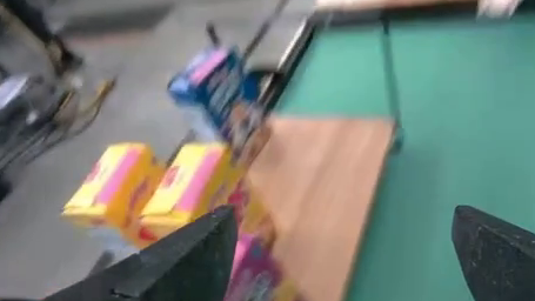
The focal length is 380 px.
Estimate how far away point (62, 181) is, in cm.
208.0
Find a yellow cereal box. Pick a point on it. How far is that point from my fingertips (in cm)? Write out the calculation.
Where the fingertips would meet: at (346, 222), depth ≈ 11.0 cm
Yellow cereal box: at (102, 209), depth ≈ 27.9 cm
Forward = object depth - fingertip depth = 27.9 - 11.0 = 16.9 cm
Right of the fingertips ≈ -16.4 cm
Down from the fingertips ≈ 2.1 cm
Distance = √(forward² + right² + down²) = √(16.9² + (-16.4)² + 2.1²) = 23.6 cm
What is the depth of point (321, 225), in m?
0.364
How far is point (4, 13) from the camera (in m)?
2.821
